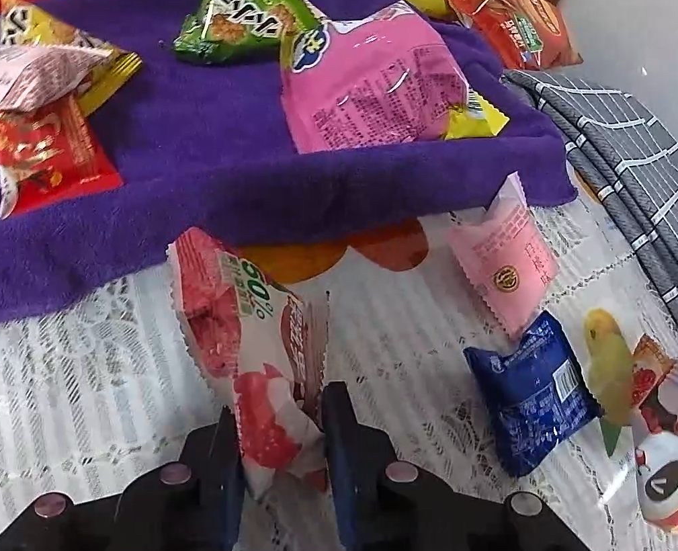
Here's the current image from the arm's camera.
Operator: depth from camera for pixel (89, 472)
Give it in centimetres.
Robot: I'd say 9.6 cm.
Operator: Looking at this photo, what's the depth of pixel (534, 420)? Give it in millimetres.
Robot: Its depth is about 128 mm.
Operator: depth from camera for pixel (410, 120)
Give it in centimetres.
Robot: 17.4 cm.
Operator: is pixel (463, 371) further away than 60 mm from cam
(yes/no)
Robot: Yes
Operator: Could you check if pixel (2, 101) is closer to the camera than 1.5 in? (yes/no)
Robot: No
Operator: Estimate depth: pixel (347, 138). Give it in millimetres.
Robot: It's 172 mm away.
